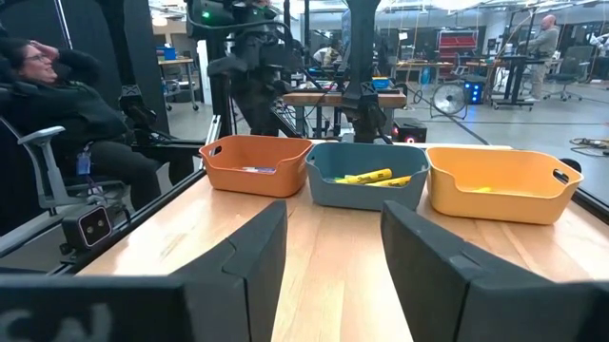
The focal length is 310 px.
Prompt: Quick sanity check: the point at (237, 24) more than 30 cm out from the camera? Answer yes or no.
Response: Yes.

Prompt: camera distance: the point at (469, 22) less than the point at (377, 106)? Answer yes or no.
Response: No.

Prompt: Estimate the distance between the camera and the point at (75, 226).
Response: I'd estimate 39 cm.

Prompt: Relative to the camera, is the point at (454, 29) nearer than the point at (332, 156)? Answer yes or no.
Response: No.

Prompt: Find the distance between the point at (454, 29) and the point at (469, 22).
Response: Just about 19 cm.

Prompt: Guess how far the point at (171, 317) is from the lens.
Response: Around 4 cm.

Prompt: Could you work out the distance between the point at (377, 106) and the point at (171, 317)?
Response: Roughly 72 cm.

